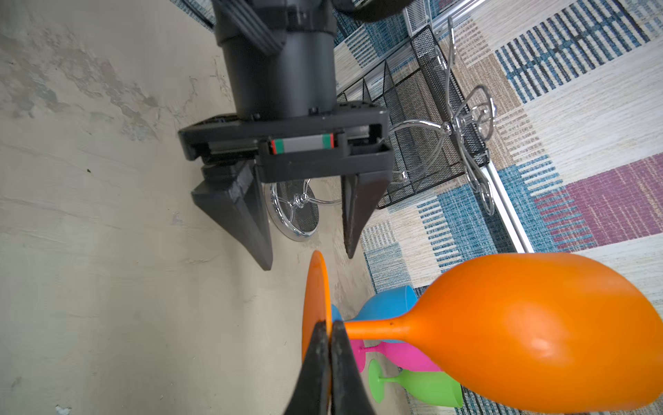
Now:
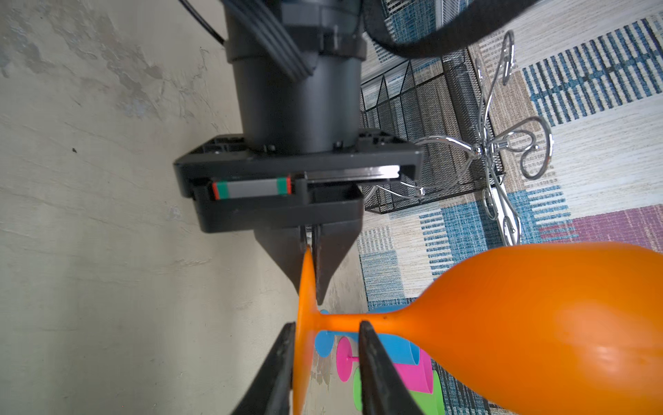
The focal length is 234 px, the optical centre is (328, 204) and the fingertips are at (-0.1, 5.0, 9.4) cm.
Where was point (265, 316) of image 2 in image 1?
[270, 309]
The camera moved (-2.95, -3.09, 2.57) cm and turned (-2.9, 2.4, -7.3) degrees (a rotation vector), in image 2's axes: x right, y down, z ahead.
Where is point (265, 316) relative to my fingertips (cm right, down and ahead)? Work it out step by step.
In image 1: (270, 309)
Lens distortion: small
Without the rotation = (270, 309) rotated by (2.9, -2.4, 7.3) degrees = (249, 288)
Shift in y = 288 - 316 = -28 px
Pixels from centre = 288 - 204 = 84 px
Depth = (focal length * move down - pixels from centre * move ahead) / shift = (234 * (-3.09) - 84 * 2.57) / (-28) = (-723.06 - 215.88) / (-28) = -938.94 / (-28) = 33.5 cm
Right of the camera: about -9.0 cm
Down from the camera: about 15.0 cm
From the fingertips = (right, down, depth) - fingertips = (-9.0, 15.0, 33.5) - (-0.1, 5.0, 9.4) = (-8.9, 10.0, 24.1) cm
Between the fingers? no
